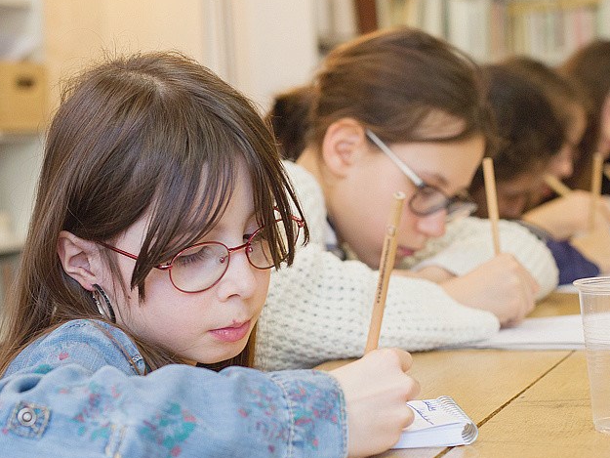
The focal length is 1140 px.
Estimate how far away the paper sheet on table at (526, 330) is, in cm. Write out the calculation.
Endpoints: (466, 346), (583, 337)
Actual size ≈ 15.5 cm
Apparent size = √((583 - 466)² + (346 - 337)²) = 117 px
Depth = focal length × actual size / apparent size = 1140 × 15.5 / 117 = 151.0 cm
